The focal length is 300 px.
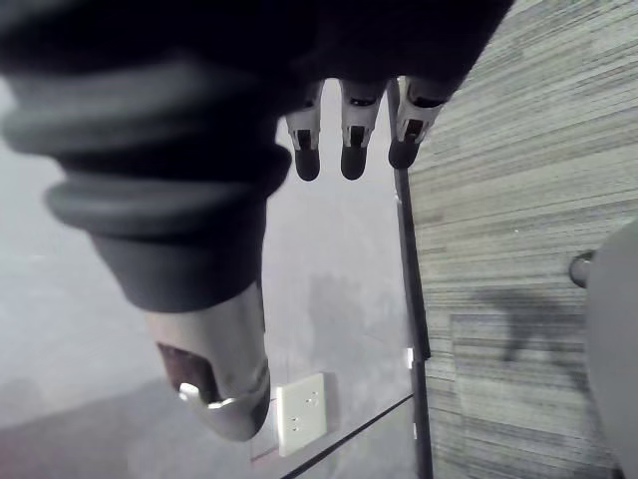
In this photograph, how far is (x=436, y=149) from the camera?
0.677 metres

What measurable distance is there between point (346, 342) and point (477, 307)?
0.959ft

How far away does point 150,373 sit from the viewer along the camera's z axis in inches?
10.85

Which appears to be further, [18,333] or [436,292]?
[436,292]

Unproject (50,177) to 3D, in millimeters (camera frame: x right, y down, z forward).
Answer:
(-213, -59, 244)

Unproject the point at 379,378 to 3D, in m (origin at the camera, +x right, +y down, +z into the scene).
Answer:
(0.121, 0.228, 0.533)

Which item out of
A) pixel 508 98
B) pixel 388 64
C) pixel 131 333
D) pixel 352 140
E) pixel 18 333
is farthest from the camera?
pixel 508 98

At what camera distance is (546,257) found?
52.0 cm

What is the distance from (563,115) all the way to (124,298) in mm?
716

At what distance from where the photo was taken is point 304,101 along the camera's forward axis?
0.200 ft

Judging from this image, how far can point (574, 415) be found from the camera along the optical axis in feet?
1.563

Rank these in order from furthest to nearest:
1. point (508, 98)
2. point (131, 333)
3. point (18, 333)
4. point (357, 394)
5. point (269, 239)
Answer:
1. point (508, 98)
2. point (357, 394)
3. point (269, 239)
4. point (131, 333)
5. point (18, 333)

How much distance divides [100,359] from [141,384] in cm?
4.2

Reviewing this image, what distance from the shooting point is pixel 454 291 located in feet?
2.041

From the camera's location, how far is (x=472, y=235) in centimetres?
60.7

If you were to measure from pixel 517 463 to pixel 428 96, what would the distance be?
0.686 meters

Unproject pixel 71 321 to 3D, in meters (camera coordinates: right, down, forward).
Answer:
(-0.193, 0.058, 0.241)

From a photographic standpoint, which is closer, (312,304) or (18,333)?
(18,333)

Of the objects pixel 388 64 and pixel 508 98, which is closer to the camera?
pixel 388 64

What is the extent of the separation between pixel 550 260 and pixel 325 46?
619mm

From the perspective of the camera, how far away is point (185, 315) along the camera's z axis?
0.058 meters

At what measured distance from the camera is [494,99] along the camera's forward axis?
23.65 inches

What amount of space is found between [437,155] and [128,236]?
0.729 meters
